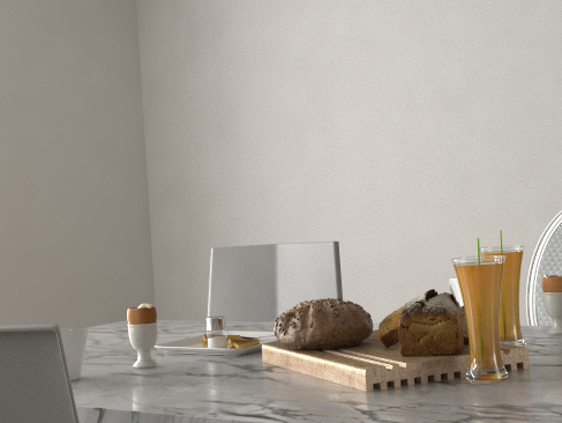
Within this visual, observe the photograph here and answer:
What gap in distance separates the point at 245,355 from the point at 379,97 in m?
3.04

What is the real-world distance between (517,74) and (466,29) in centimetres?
31

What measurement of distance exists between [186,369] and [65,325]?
3.52 metres

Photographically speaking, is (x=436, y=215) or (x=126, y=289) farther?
(x=126, y=289)

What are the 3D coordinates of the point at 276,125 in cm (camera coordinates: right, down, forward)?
(-2, -42, 503)

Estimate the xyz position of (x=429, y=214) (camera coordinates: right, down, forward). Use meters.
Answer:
(0.66, 0.01, 4.54)

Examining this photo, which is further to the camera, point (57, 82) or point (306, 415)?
point (57, 82)

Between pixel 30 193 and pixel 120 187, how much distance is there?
60 cm

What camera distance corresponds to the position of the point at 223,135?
17.2 ft

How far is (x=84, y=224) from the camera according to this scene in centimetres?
518

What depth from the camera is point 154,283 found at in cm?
556

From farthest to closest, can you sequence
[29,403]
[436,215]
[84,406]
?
[436,215]
[84,406]
[29,403]

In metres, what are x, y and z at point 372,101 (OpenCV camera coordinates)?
(0.42, -0.51, 4.69)

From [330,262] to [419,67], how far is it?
2.10m

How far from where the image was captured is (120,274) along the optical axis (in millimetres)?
5363

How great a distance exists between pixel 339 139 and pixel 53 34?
1535 millimetres

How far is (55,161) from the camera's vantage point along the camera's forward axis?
5.05m

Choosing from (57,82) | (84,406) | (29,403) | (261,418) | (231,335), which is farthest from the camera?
(57,82)

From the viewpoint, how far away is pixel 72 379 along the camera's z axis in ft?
5.27

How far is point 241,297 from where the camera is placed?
2738mm

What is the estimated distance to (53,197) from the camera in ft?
16.5

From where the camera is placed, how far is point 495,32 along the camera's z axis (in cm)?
431

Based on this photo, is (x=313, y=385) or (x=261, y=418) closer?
(x=261, y=418)
